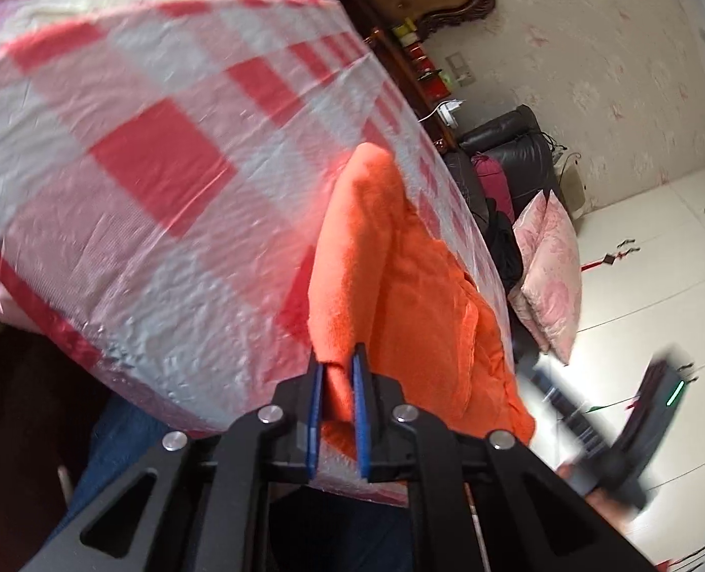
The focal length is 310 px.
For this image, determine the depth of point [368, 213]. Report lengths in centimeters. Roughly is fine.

19

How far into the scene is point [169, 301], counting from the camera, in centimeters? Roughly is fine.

10

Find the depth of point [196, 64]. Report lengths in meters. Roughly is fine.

0.13

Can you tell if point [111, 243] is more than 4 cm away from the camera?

Yes

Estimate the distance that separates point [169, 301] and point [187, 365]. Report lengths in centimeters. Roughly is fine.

2

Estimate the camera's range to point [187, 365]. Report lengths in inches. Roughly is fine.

4

